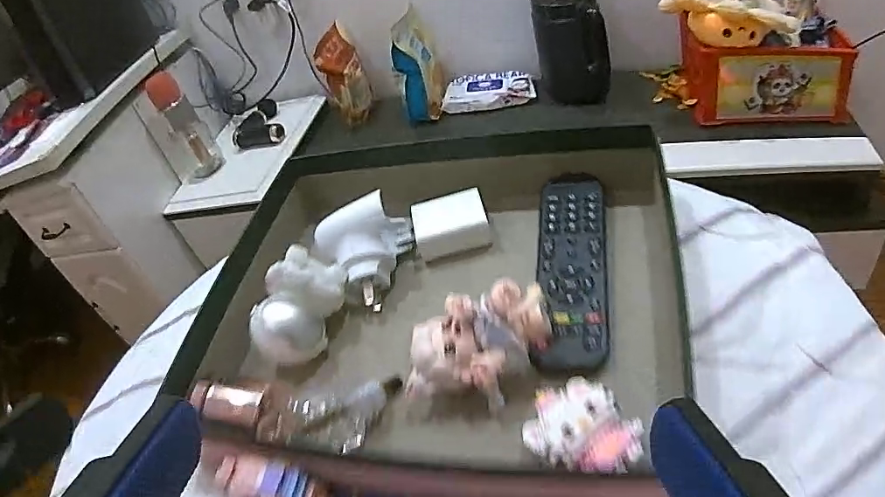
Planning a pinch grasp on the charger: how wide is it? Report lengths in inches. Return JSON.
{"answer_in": 2.0}
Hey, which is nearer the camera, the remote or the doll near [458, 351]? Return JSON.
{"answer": "doll"}
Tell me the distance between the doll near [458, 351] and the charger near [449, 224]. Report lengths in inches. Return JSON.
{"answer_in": 4.5}
